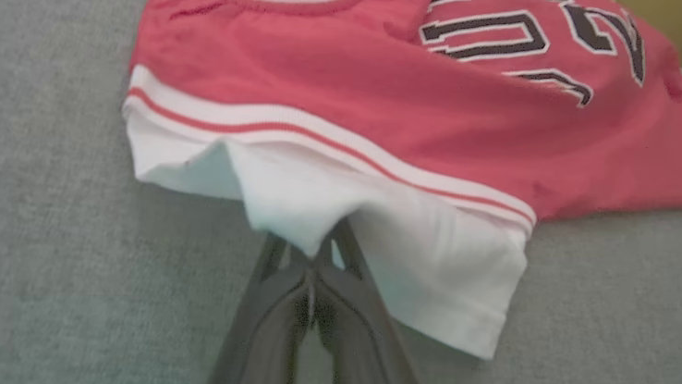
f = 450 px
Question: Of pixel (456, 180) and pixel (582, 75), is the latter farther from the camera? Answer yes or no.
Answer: yes

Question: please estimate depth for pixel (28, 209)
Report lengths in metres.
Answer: The range from the camera to pixel (28, 209) is 0.116 meters.

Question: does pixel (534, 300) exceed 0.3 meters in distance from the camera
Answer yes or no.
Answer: no

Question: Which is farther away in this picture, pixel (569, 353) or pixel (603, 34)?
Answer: For pixel (569, 353) versus pixel (603, 34), the deeper object is pixel (603, 34).

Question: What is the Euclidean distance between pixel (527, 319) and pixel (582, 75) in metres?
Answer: Between pixel (527, 319) and pixel (582, 75), the distance is 0.126 meters.

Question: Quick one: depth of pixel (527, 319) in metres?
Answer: Along the camera's viewing axis, pixel (527, 319) is 0.177 meters out.

